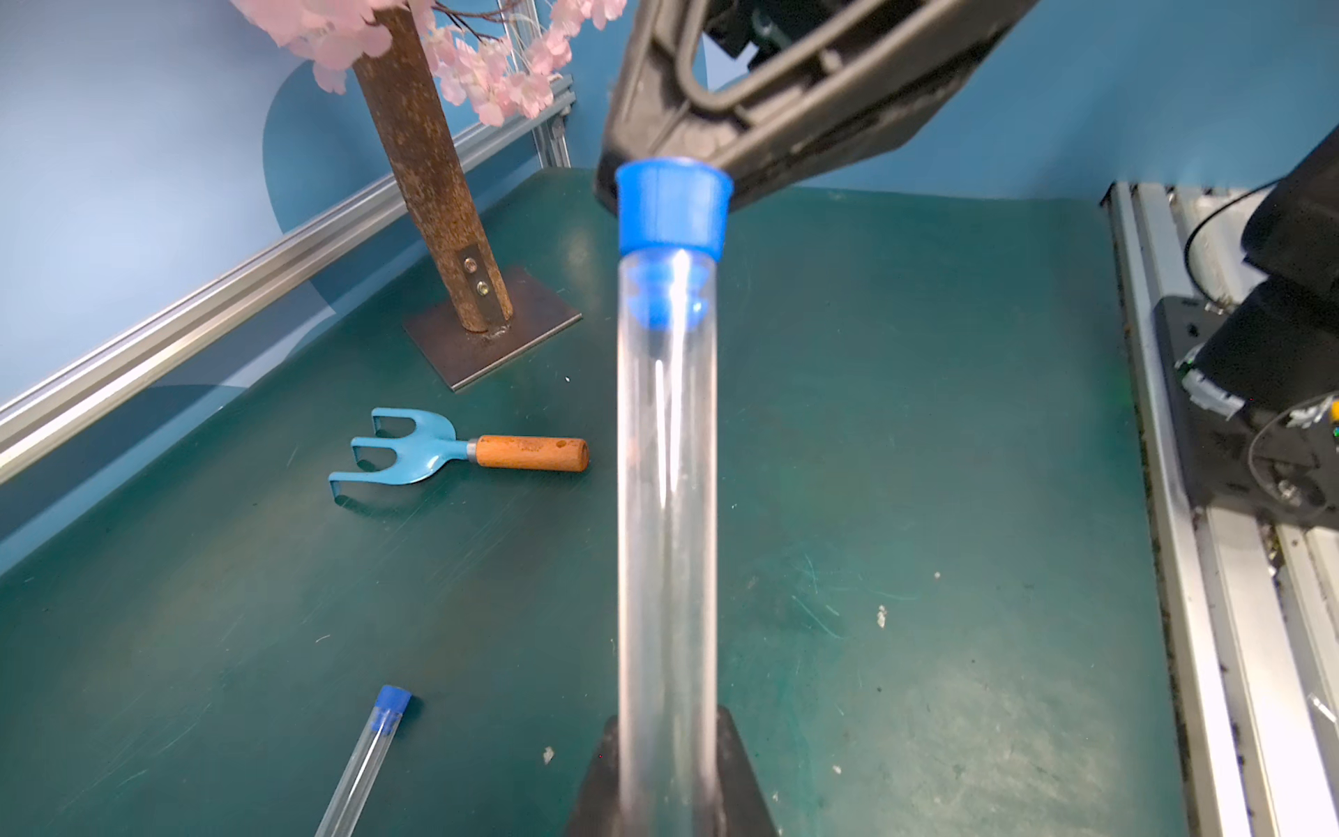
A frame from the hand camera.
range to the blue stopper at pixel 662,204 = 6.1cm
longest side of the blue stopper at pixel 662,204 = 1.5cm
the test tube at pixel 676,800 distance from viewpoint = 6.4cm
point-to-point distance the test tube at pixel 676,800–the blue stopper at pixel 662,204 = 7.5cm
